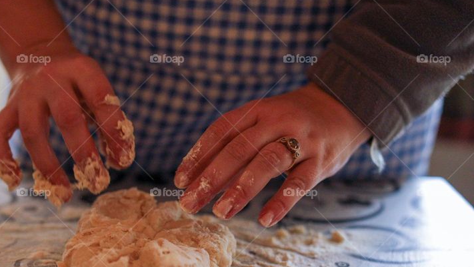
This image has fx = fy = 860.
Give the true size of the sleeve cuff located at (362, 96) along its longest axis. Tell me briefly.
=> Around 102 mm, longest side.
What is the direct line distance between the sleeve cuff located at (362, 96) and the dough located at (143, 251)? Answer in a sentence.
=> That's roughly 256 mm.
